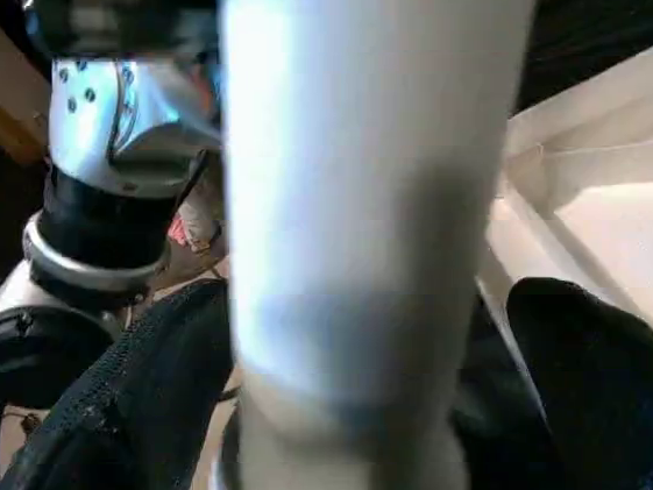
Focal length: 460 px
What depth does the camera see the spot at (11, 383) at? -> 208 millimetres
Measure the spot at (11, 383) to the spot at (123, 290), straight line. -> 66 millimetres
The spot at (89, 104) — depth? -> 169 millimetres
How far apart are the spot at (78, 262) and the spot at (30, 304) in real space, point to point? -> 30 millimetres
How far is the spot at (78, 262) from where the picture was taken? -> 200 millimetres
